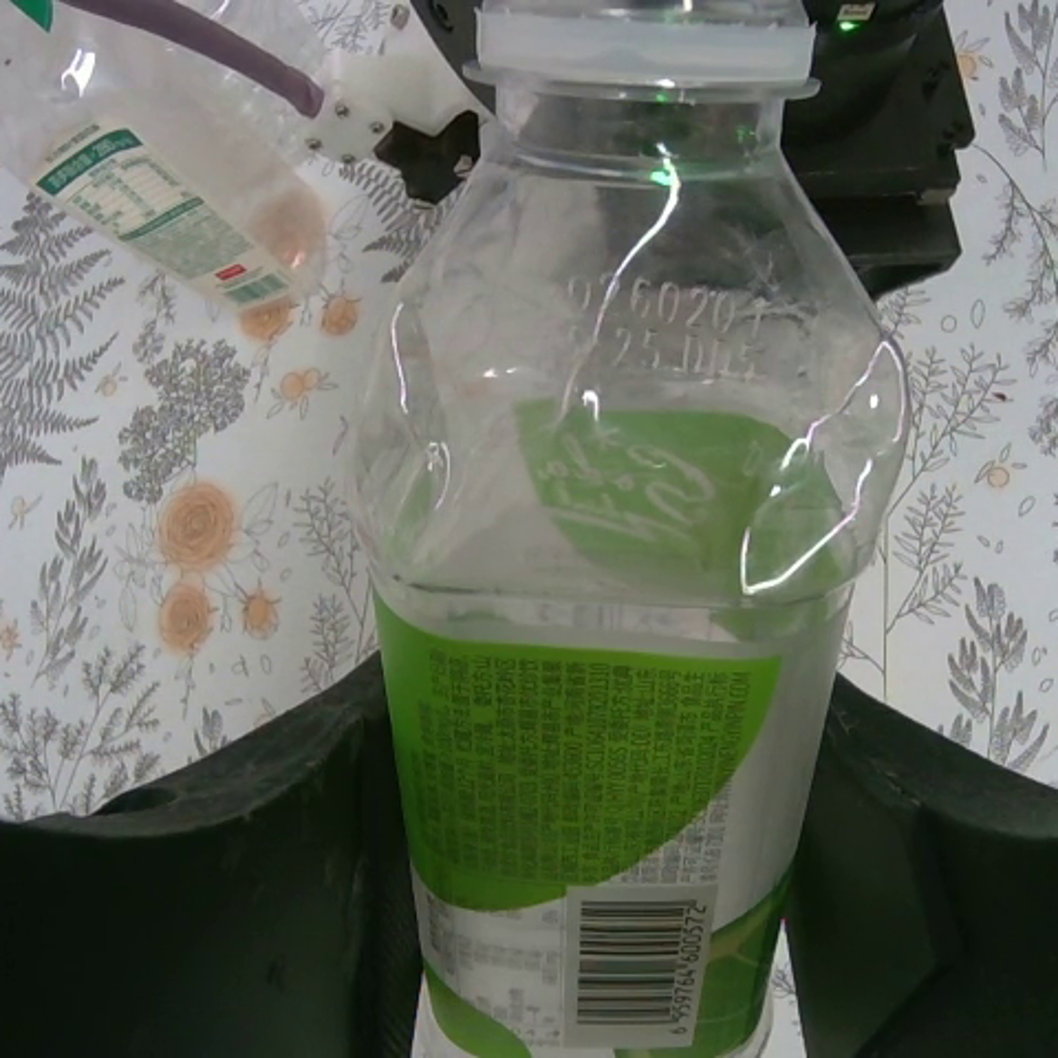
Q: If columns are counted from the image's left edge, is the white label seen at <106, 177>'s column number minus the green label seen at <552, 761>'s positive or negative? Return JSON.
A: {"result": "negative"}
Q: If the arm carries something sideways from the green label seen at <552, 761> to the white label seen at <106, 177>, which direction does it move across the picture, right or left? Return JSON.
A: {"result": "left"}
Q: If a point cloud filter discards everything beyond a cutoff distance, which of the green label seen at <552, 761> or the white label seen at <106, 177> could survive while the other is cut? Return JSON.
A: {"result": "the green label"}
Q: A robot reported the white label seen at <106, 177> as the less distant object compared with the green label seen at <552, 761>. Was that report accurate? Return JSON.
A: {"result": "no"}
